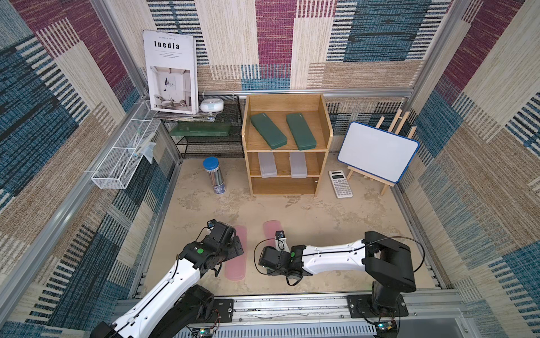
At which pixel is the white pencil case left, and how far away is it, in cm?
(267, 165), 93.3 cm
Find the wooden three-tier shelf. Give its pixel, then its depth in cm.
(282, 138), 81.6 cm
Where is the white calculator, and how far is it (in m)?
(340, 185), 1.076 m
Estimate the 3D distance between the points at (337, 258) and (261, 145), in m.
0.484
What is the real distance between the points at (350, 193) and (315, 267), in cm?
57.9
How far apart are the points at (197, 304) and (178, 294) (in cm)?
16.4
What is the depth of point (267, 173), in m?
0.913
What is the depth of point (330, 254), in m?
0.533
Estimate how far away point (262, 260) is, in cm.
65.5
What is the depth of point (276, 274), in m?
0.747
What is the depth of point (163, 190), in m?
1.121
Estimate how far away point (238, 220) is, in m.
0.983
